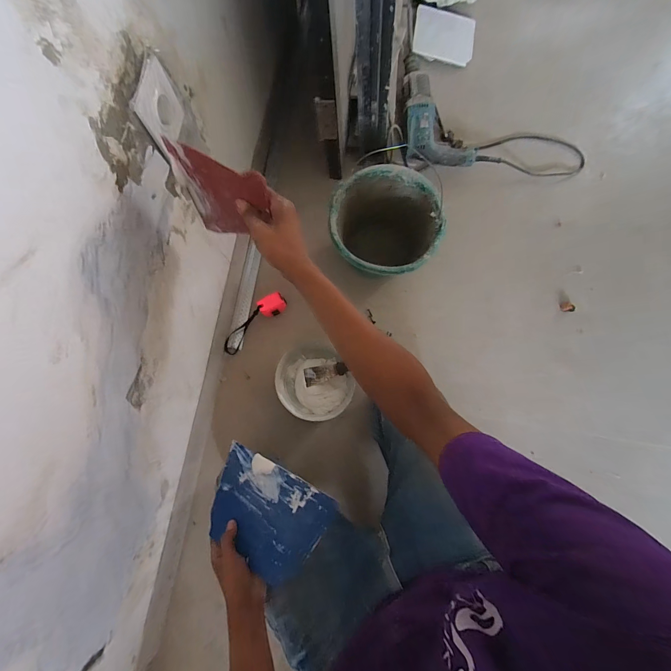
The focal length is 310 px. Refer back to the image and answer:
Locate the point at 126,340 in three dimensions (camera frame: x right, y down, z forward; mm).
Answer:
(-292, 7, 438)

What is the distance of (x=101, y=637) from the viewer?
0.477 meters

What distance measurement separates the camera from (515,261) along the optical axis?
2.891 feet

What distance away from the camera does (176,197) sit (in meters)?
0.500

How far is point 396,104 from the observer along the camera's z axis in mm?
899

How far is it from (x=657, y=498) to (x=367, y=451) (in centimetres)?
98.2

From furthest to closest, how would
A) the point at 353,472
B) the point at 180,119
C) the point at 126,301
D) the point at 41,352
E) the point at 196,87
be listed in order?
the point at 353,472, the point at 196,87, the point at 180,119, the point at 126,301, the point at 41,352

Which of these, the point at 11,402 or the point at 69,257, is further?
the point at 69,257

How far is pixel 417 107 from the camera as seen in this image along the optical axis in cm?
86.4

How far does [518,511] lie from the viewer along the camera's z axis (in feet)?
0.918

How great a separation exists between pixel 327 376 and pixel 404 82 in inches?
34.19

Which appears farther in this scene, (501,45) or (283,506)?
(501,45)

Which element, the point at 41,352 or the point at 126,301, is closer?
the point at 41,352

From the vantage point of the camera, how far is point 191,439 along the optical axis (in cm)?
69.6

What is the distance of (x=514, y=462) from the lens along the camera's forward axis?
0.290 meters

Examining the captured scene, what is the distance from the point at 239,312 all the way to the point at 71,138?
55.4cm

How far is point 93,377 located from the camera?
0.389m

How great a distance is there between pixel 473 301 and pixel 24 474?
1.007m

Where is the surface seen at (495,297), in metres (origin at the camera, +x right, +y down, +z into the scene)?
(0.467, -0.110, 0.918)

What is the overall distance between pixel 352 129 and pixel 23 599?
3.415 feet

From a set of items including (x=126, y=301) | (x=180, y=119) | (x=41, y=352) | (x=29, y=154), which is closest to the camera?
(x=29, y=154)

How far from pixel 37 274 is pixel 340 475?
0.653m

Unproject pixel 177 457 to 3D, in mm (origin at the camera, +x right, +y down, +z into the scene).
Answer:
(-324, 252, 647)
